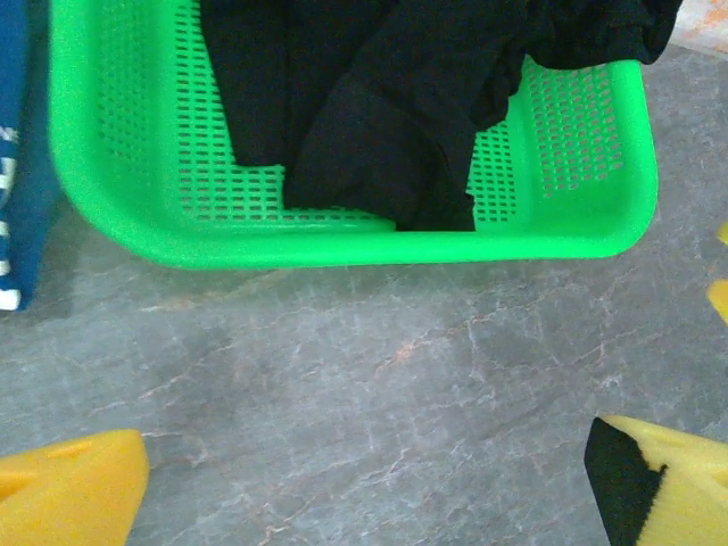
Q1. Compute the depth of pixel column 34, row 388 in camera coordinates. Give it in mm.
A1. 265 millimeters.

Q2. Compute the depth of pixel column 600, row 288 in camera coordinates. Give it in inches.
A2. 16.2 inches.

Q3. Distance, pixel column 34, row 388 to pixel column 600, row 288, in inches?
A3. 17.6 inches.

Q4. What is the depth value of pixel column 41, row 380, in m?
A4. 0.266 meters.

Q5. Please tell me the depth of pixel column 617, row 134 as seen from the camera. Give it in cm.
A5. 33.1 centimeters.

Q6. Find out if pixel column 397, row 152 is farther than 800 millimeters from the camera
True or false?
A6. False.

